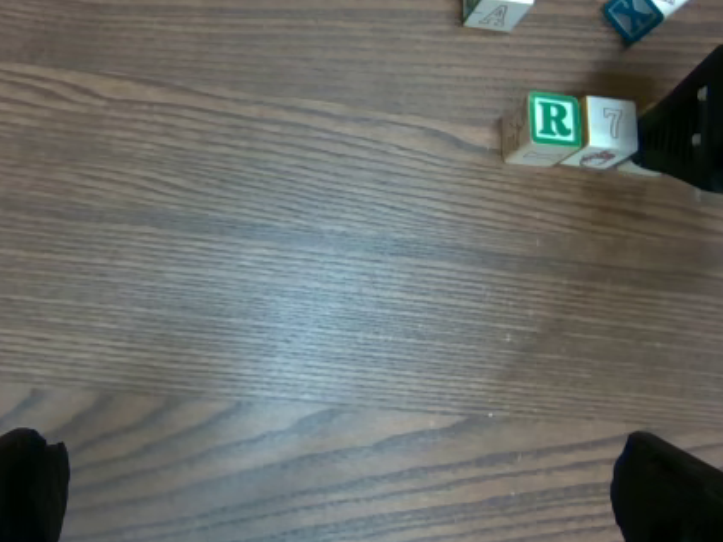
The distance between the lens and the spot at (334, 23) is 317 millimeters.
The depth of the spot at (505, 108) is 334 millimeters.
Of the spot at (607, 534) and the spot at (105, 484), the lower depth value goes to the spot at (105, 484).
